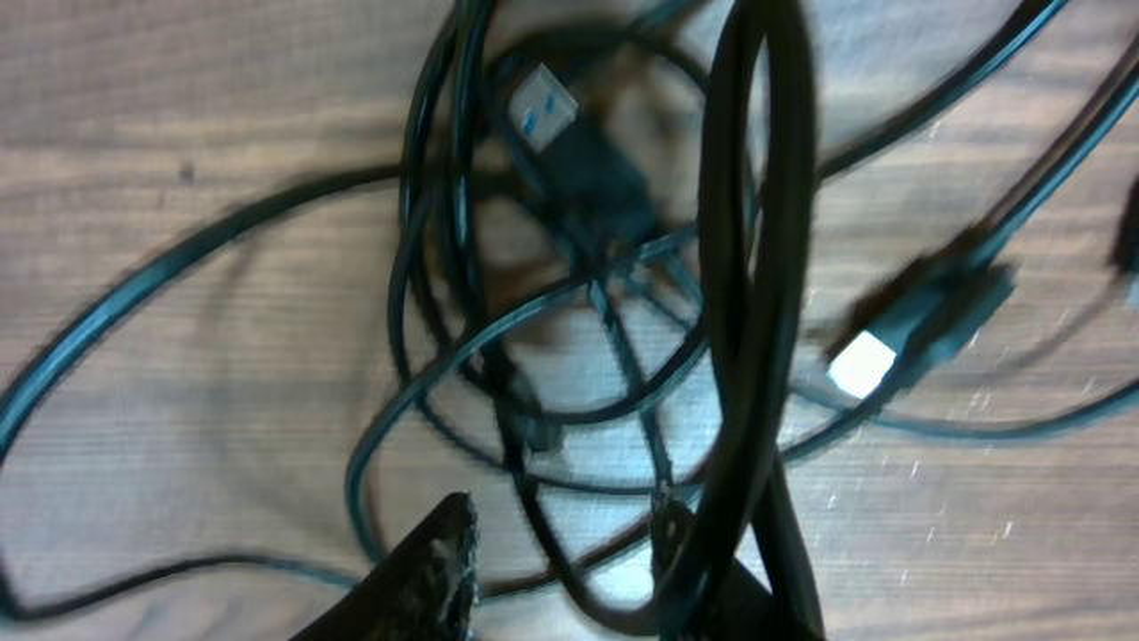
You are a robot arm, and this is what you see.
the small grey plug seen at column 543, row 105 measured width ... 0.5 inches.
